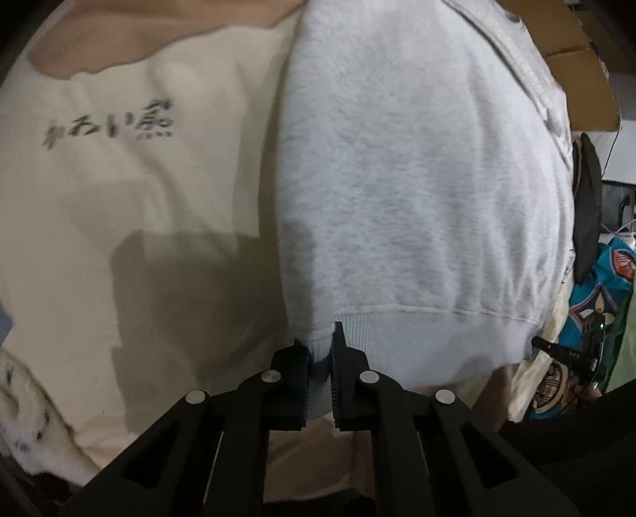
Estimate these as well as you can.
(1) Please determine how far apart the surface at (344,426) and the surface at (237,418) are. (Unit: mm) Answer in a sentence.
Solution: The 3D distance between the surface at (344,426) and the surface at (237,418) comes to 34mm.
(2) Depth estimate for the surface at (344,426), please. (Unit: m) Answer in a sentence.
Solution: The range from the camera to the surface at (344,426) is 0.066m.
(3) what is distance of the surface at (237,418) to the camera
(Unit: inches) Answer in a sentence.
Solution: From the viewpoint of this photo, the surface at (237,418) is 2.4in away.
